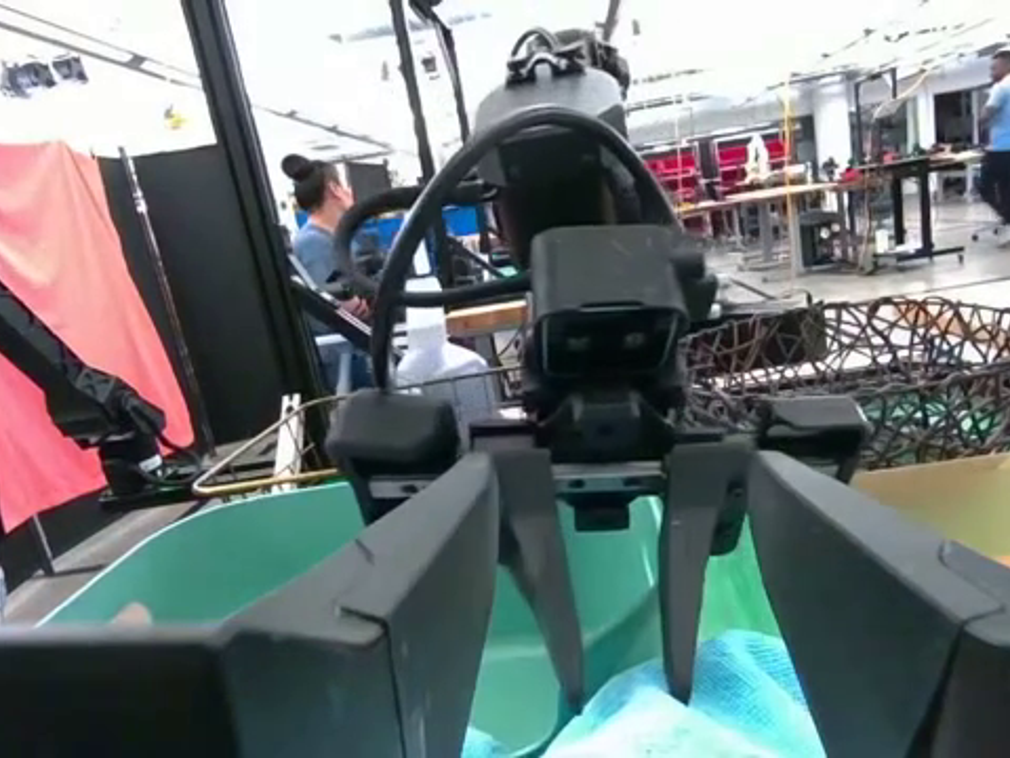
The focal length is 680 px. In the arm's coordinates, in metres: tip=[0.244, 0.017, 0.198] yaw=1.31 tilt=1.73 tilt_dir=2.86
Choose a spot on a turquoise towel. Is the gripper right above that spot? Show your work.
Turquoise towel: at (743, 719)
Going straight down, the gripper lands: below the picture
Error right in the picture: about 0.027 m
Error up in the picture: about 0.059 m
Picture right, in the arm's axes = (cos(yaw), sin(yaw)) = (cos(1.31), sin(1.31)) = (0.258, 0.966)
Picture up, in the arm's axes = (-sin(yaw), cos(yaw)) = (-0.966, 0.258)
Move = error right * picture right + error up * picture up = 0.027 * (0.258, 0.966) + 0.059 * (-0.966, 0.258) = (-0.050, 0.041) m
Goal = tip + move = (0.244, 0.017) + (-0.050, 0.041) = (0.194, 0.058) m
Length of the move = sqrt((-0.050)^2 + 0.041^2) = 0.065 m
Lined up (within 0.02 m)? 0.065 >= 0.02, so no
